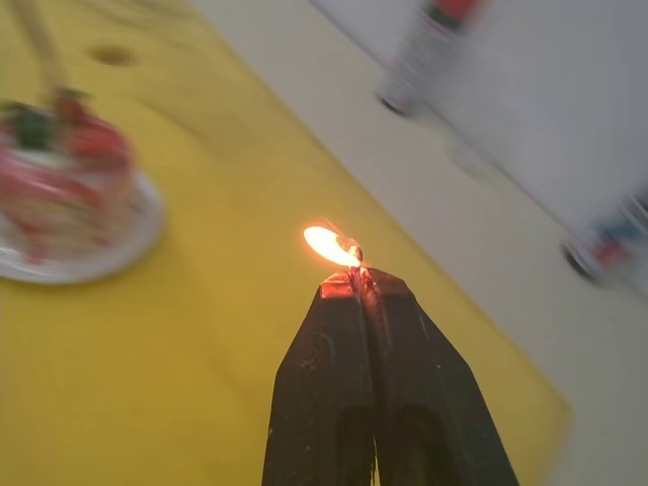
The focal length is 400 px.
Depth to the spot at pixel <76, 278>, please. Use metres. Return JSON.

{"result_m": 0.245}

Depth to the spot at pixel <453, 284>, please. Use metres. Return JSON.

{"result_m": 0.382}

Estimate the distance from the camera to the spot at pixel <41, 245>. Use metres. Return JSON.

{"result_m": 0.233}

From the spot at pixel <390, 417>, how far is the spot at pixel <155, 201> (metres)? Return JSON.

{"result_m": 0.280}

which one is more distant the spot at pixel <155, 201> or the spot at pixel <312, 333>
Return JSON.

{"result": "spot at pixel <155, 201>"}

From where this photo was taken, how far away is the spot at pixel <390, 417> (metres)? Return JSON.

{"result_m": 0.060}

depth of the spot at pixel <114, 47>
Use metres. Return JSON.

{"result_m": 0.425}

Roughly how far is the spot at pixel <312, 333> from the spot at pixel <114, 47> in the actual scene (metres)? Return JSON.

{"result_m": 0.474}

